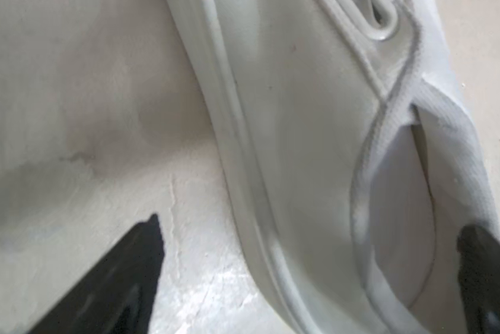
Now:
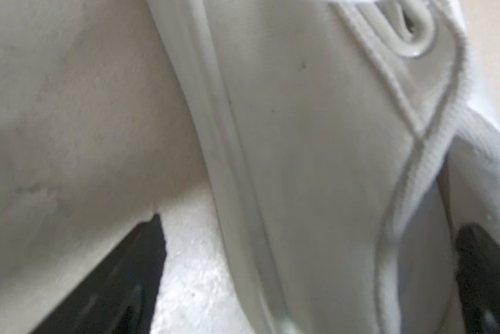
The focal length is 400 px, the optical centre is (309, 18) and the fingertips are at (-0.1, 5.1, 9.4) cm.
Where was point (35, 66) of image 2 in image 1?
[74, 54]
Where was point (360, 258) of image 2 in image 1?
[339, 202]
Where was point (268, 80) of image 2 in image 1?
[266, 62]
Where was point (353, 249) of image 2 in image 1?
[334, 196]
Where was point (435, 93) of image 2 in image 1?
[396, 66]
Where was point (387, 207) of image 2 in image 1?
[358, 157]
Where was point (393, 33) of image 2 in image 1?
[365, 21]
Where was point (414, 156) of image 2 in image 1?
[379, 115]
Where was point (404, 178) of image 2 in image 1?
[371, 133]
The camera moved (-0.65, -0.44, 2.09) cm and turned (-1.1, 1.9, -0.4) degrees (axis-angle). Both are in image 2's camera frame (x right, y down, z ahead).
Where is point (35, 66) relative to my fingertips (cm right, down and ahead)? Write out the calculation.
In image 1: (74, 54)
Lens distortion: small
Corrected for the turn = (74, 54) rotated by (1.1, -1.9, 0.4) degrees = (56, 45)
Parallax in x = 56 - 35 = 21 px
Pixels from centre = 56 - 309 = -253 px
Depth = (focal length · move right - pixels from centre · move ahead) / parallax = (400 · (-0.65) - (-253) · 2.09) / 21 = (-260 - (-528.77)) / 21 = 268.77 / 21 = 12.8 cm
Right of the camera = (x - centre x) · depth / focal length = (35 - 309) · 12.8 / 400 = -8.8 cm
Down from the camera = (y - centre y) · depth / focal length = (66 - 18) · 12.8 / 400 = 1.5 cm
Offset = (right, down, depth) - fingertips = (-8.8, 1.5, 12.8) - (-0.1, 5.1, 9.4) = (-8.7, -3.6, 3.4) cm
Would the fingertips close on that exact spot? no
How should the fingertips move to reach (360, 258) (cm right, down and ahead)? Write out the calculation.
In image 1: (339, 202)
Lens distortion: small
Corrected for the turn = (339, 202) rotated by (1.1, -1.9, 0.4) degrees = (324, 193)
Parallax in y = 193 - 258 = -65 px
Pixels from centre = 193 - 18 = 175 px
Depth = (focal length · move down - pixels from centre · move ahead) / parallax = (400 · (-0.44) - 175 · 2.09) / (-65) = (-176 - 365.75) / (-65) = -541.75 / (-65) = 8.3 cm
Right of the camera ≈ 1.1 cm
Down from the camera ≈ 4.7 cm
Offset = (right, down, depth) - fingertips = (1.1, 4.7, 8.3) - (-0.1, 5.1, 9.4) = (1.2, -0.4, -1.1) cm
Would the fingertips close on that exact spot? yes
